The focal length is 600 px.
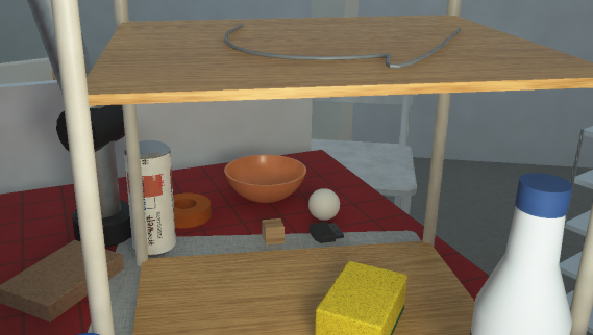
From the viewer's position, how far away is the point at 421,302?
2.115ft

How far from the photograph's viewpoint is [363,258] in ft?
2.374

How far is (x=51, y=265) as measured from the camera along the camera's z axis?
664 mm

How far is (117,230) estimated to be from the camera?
0.740 metres

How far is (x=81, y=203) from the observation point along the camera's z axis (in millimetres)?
365

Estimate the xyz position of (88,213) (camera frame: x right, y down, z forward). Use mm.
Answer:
(-129, 29, 368)

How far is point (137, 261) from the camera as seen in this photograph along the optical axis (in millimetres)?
705

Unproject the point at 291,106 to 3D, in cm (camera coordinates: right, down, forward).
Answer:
(-1.0, -11.2, 110.8)

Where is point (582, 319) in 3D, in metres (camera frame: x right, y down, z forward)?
(0.213, 0.114, 0.468)

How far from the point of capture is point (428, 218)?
0.750 meters

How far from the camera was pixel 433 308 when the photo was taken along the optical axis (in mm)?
635

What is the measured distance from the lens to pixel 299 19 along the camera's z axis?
24.63 inches
